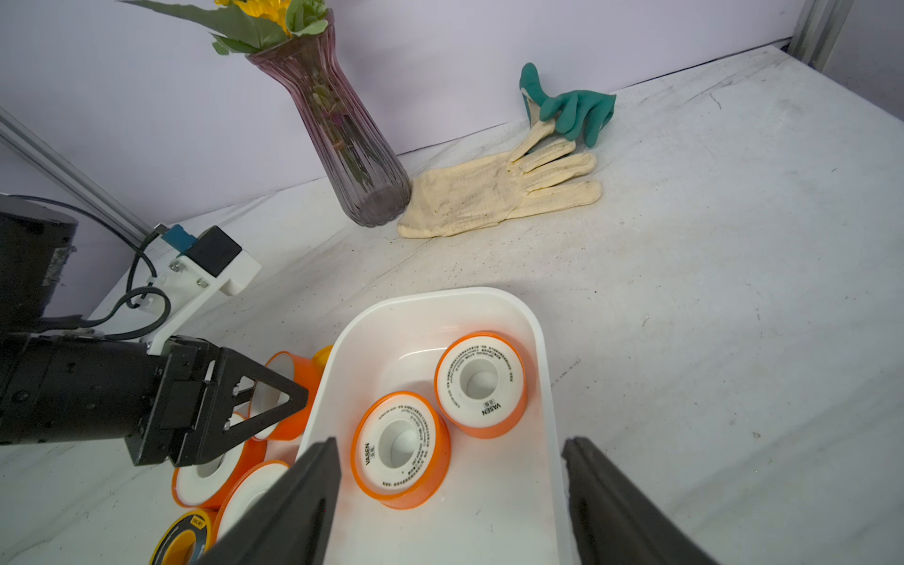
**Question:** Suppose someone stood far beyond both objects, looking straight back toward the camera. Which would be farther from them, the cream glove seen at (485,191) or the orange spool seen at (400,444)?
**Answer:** The orange spool.

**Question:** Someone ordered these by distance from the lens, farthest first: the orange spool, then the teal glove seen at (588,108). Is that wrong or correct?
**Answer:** Wrong.

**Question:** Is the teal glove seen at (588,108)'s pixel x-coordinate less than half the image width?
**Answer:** No.

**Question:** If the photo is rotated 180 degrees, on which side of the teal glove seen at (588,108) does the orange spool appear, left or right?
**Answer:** Right.

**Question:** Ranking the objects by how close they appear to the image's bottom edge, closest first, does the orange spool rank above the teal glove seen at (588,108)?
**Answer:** Yes.

